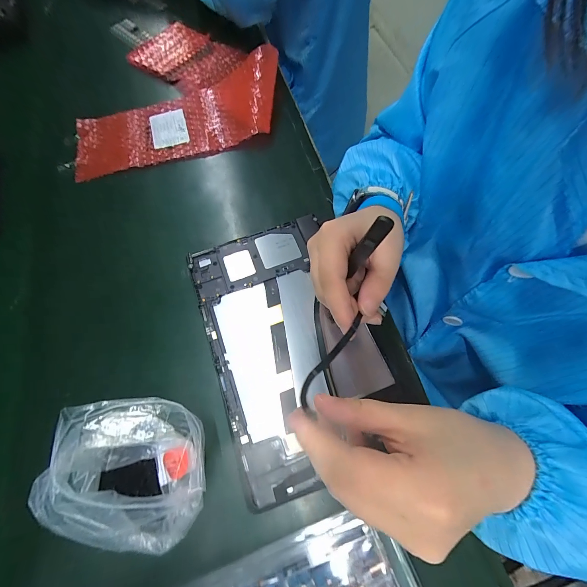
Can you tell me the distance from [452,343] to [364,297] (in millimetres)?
200

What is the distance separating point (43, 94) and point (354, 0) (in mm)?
696

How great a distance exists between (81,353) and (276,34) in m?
0.655

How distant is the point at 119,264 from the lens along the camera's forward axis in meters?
0.444

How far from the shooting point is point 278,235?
1.043ft

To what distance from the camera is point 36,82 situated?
615 mm

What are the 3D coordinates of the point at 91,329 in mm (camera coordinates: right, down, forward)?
(-331, 58, 471)

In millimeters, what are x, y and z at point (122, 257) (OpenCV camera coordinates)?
(-261, -56, 438)

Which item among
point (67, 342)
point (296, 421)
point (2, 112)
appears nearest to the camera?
point (296, 421)

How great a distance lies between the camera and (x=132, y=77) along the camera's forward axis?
2.020 feet

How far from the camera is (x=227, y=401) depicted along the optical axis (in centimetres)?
25.4

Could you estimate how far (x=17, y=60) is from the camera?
1.862 feet

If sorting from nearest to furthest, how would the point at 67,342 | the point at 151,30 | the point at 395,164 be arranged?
the point at 395,164 → the point at 67,342 → the point at 151,30

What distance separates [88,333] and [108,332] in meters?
0.029

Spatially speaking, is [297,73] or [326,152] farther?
[326,152]

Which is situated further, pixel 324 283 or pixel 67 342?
pixel 67 342

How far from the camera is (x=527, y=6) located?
0.162 meters

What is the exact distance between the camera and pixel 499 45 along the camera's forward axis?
0.177m

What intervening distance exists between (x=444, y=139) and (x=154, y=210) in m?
0.355

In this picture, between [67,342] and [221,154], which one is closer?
[221,154]

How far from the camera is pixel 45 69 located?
59.3 cm

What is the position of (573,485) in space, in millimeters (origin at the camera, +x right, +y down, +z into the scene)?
(160, 110, 164)

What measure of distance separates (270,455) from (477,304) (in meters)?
0.227
